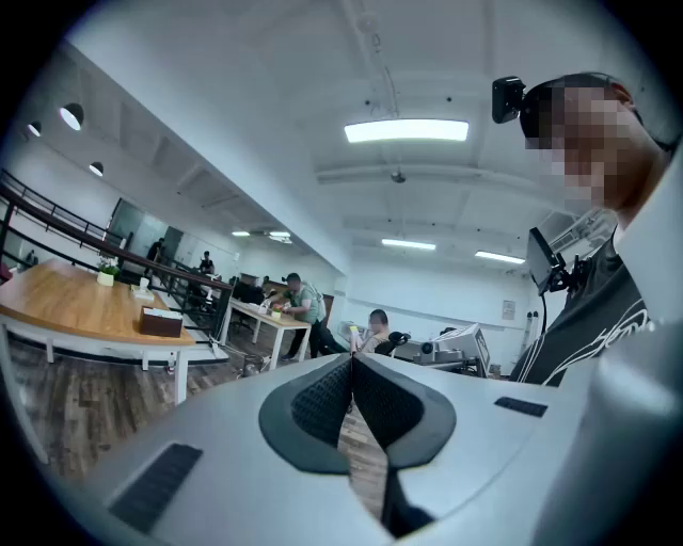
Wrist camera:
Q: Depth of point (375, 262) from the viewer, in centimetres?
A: 549.5 cm.
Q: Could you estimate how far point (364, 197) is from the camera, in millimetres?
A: 3632 mm.
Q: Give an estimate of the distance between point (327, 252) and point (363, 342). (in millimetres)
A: 2756 mm.
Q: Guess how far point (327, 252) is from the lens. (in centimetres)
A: 419.3 cm.
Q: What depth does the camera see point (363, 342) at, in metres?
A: 1.977 m.
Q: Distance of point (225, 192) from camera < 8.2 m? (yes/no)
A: Yes.
